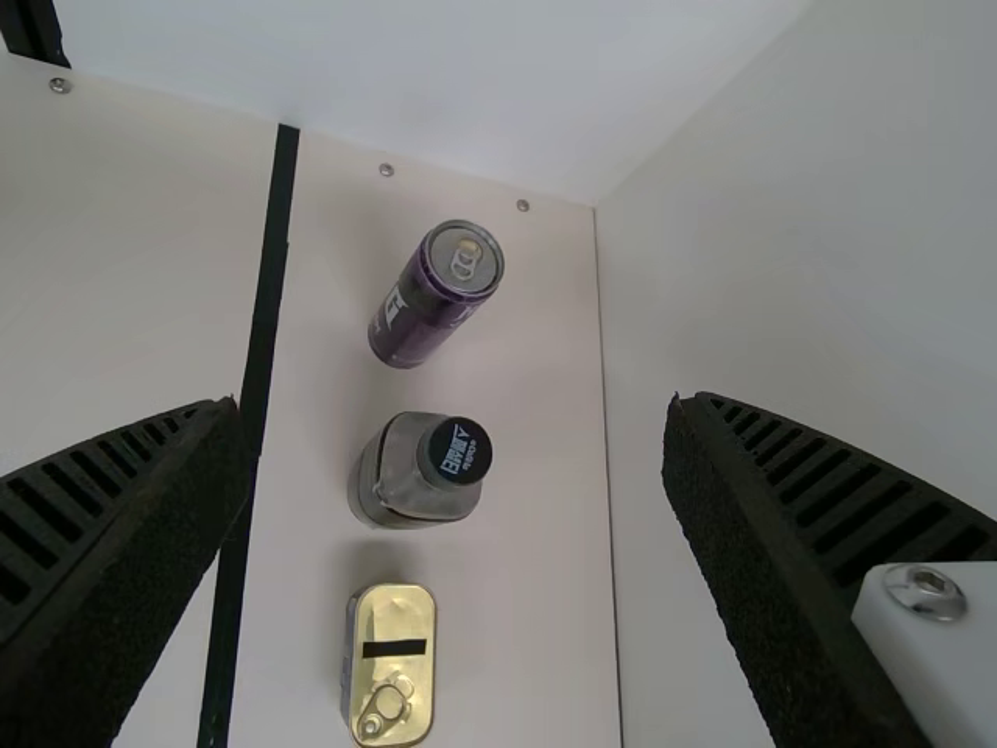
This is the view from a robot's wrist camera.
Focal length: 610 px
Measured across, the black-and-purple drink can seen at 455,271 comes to 53 mm.
